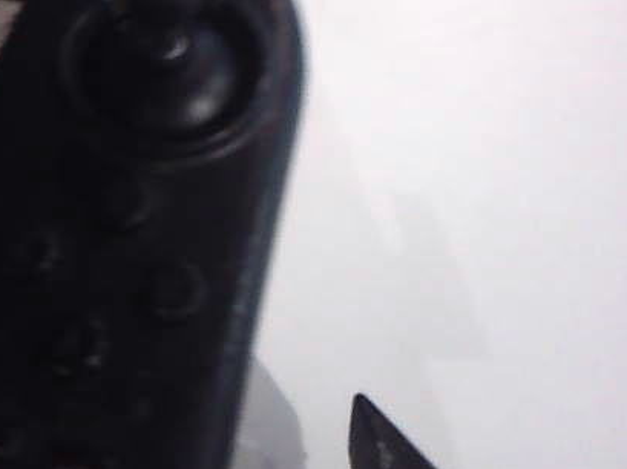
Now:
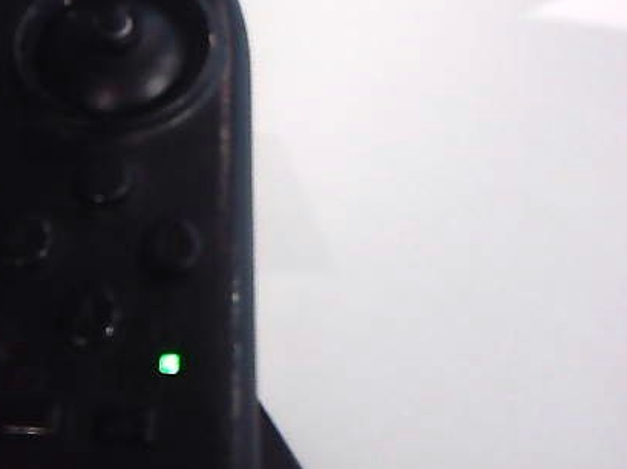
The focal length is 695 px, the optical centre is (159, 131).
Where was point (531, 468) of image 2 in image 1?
out of view
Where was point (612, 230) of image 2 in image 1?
out of view
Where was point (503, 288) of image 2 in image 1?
out of view
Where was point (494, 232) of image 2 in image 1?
out of view
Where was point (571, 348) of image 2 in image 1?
out of view
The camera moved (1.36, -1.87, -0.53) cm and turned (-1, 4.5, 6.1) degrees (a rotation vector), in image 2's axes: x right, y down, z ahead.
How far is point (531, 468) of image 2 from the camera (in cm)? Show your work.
In image 1: out of view, so can't triangulate
Estimated depth ≈ 11.5 cm
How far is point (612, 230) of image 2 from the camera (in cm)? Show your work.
In image 1: out of view, so can't triangulate
Estimated depth ≈ 13.2 cm
